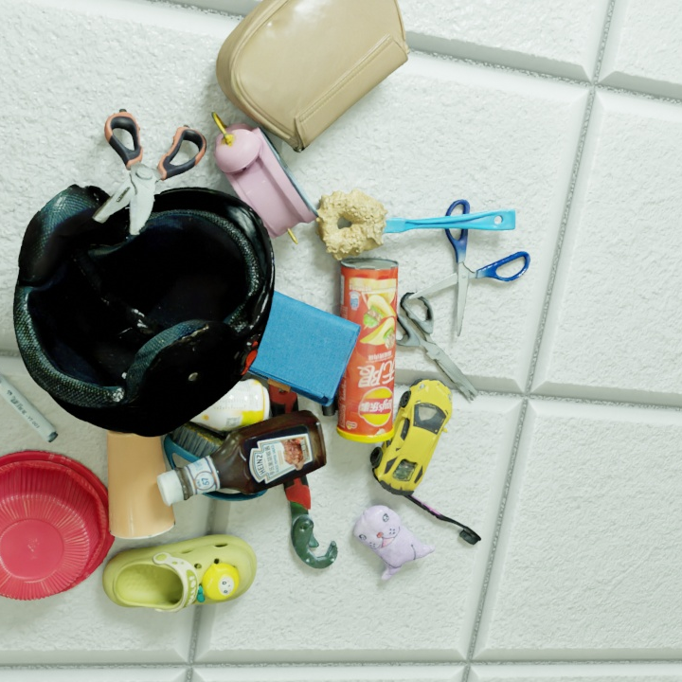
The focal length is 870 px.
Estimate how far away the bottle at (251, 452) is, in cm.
99.7
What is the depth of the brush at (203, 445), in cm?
104.3
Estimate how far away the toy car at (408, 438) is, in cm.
110.5
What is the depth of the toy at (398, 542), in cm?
113.5
